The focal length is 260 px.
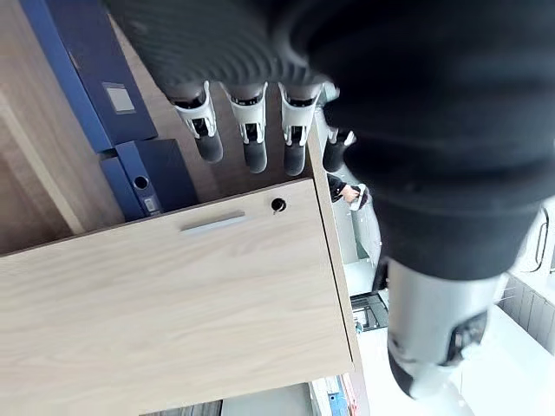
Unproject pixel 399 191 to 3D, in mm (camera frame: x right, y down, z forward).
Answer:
(23, -5, 54)

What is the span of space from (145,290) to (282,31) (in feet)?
1.564

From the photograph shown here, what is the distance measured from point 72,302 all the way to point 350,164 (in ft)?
1.816

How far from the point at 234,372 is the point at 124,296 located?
25.5 centimetres

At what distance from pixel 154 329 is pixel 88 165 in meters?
0.305

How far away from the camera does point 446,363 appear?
75 millimetres

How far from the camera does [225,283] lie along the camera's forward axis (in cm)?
44.0

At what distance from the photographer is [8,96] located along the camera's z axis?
13.01 inches

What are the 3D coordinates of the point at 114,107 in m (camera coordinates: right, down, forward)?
(-0.320, -0.202, 0.494)

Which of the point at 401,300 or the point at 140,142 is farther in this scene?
the point at 140,142

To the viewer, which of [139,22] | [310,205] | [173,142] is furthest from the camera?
[173,142]

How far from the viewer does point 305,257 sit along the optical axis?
16.98 inches

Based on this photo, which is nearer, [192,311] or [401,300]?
[401,300]

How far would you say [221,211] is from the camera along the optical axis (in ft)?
1.278

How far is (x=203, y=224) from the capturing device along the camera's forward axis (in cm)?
39.4

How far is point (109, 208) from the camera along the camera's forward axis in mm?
467

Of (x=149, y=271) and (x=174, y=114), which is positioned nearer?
(x=149, y=271)

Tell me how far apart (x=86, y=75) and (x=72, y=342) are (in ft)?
1.527

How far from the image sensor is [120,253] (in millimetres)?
412

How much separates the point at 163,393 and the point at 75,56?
63.1 centimetres

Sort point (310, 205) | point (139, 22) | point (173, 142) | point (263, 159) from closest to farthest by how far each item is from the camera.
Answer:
point (139, 22)
point (263, 159)
point (310, 205)
point (173, 142)

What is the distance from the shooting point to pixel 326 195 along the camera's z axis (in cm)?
39.3

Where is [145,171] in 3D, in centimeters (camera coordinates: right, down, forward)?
(-26.0, -8.3, 49.1)
